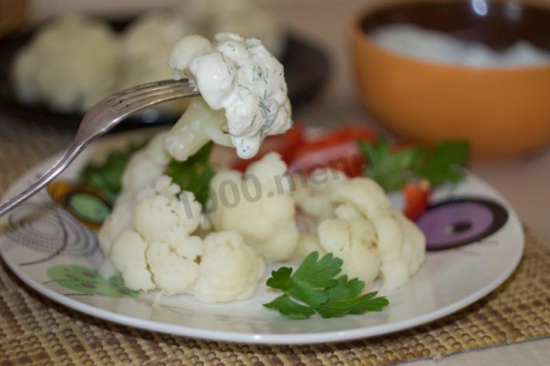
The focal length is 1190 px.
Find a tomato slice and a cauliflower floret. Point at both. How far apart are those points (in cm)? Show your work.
Tomato slice: pixel (333, 151), depth ≈ 64.8 cm
Cauliflower floret: pixel (234, 89), depth ≈ 49.6 cm
Offset in the image plane ≈ 5.3 cm
Depth offset = 64.8 - 49.6 = 15.2 cm
Total distance = √(offset in the image plane² + depth offset²) = √(5.3² + 15.2²) = 16.1 cm
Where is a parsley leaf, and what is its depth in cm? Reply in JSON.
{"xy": [320, 290], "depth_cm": 49.6}
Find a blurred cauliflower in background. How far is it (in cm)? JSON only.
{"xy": [68, 64], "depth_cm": 70.6}
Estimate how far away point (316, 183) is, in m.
0.595
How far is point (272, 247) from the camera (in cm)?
53.1
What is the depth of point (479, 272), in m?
0.521
